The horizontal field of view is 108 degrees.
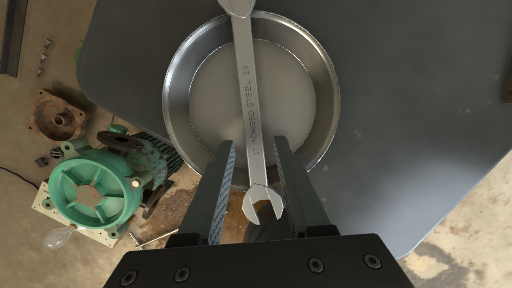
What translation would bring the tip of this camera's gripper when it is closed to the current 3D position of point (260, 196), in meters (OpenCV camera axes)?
(0.006, 0.046, 0.003)

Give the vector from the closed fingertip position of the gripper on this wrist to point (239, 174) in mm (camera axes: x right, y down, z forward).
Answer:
(-15, 29, 25)

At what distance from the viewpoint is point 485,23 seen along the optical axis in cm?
17.7

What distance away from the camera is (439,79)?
0.624 feet

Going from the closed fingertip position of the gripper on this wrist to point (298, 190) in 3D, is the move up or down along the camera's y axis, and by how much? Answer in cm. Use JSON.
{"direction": "down", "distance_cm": 2.1}

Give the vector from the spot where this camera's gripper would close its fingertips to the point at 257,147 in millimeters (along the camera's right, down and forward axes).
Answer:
(3, 1, -8)

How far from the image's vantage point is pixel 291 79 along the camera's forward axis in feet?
0.590

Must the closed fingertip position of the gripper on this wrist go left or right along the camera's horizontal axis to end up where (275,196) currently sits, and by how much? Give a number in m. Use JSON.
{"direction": "right", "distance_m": 0.019}

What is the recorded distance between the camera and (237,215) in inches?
29.88

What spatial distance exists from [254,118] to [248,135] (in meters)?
0.015

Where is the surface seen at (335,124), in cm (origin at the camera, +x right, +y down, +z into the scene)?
(6.9, -1.7, 16.2)

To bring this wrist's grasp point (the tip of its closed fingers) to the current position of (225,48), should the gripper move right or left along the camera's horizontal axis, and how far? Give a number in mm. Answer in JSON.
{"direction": "left", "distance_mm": 27}

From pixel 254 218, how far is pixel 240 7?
17.4 centimetres

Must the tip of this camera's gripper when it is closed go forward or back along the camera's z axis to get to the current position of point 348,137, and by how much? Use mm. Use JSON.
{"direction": "forward", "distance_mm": 38}

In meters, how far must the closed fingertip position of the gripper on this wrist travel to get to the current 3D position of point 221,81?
0.071

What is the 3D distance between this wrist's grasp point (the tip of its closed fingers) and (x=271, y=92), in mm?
57

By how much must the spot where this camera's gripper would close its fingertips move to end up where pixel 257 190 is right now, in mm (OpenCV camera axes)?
(3, 40, 2)

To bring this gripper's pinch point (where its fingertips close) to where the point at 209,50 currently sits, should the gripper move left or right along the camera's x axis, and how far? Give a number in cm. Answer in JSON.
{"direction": "left", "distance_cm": 4.0}

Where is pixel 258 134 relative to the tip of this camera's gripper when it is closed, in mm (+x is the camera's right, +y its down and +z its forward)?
(4, -10, -10)
